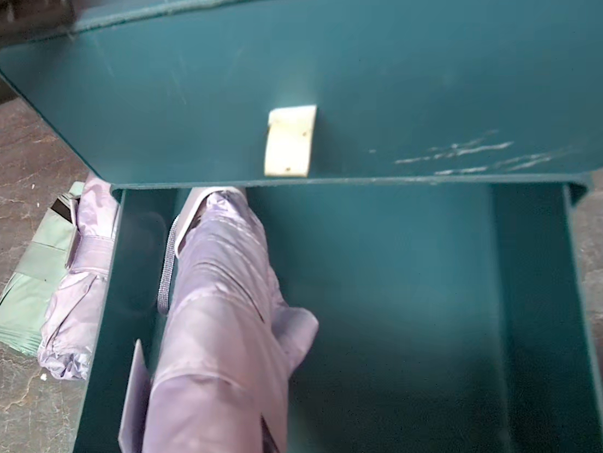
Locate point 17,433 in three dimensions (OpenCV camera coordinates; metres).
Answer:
(-0.235, 0.161, 0.250)

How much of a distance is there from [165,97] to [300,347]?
107mm

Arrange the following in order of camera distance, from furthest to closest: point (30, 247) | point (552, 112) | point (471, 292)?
point (30, 247) > point (471, 292) > point (552, 112)

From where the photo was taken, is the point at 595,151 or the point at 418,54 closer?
the point at 418,54

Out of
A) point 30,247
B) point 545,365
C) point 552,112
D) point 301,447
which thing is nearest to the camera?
point 552,112

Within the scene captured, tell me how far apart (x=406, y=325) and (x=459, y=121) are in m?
0.108

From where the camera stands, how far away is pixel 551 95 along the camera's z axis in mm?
116

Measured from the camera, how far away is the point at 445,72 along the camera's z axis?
0.110 meters

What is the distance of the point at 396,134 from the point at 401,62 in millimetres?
25

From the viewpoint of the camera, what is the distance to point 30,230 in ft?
1.119

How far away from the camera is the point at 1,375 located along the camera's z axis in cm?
27.2

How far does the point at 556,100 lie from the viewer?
0.385 ft

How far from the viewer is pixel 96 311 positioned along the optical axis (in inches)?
9.47

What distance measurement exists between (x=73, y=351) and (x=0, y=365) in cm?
13.1

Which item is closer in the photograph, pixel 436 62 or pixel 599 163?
pixel 436 62

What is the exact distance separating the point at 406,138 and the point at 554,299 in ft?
0.265

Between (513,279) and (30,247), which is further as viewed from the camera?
(30,247)

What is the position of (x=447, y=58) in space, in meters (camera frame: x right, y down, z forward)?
(0.034, -0.038, 0.107)

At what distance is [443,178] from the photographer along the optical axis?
14.7 centimetres

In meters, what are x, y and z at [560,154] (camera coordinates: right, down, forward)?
(0.075, -0.019, 0.135)

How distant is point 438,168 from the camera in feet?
0.467

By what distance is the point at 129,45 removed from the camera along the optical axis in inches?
3.93

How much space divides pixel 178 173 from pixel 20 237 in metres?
0.313
